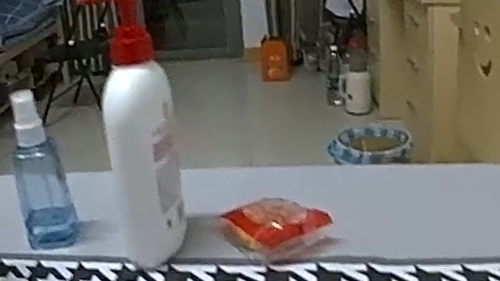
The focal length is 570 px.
- right or left: where does the red snack packet located at (274, 226) have to go to get to the blue spray bottle located at (41, 175)? Return JSON.
- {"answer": "left"}
- Left or right: in which direction does the white pump bottle located at (144, 161) need to move to be horizontally centred, with the camera kept still? Return JSON.
- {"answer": "right"}
- The red snack packet located at (274, 226) stays where it is. Does the white pump bottle located at (144, 161) need to move up or down in the image to get there? Return JSON.
- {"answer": "down"}
- If you start at the red snack packet located at (274, 226) and move toward the blue spray bottle located at (41, 175) in the picture, do you go down or up? Return JSON.
- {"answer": "up"}
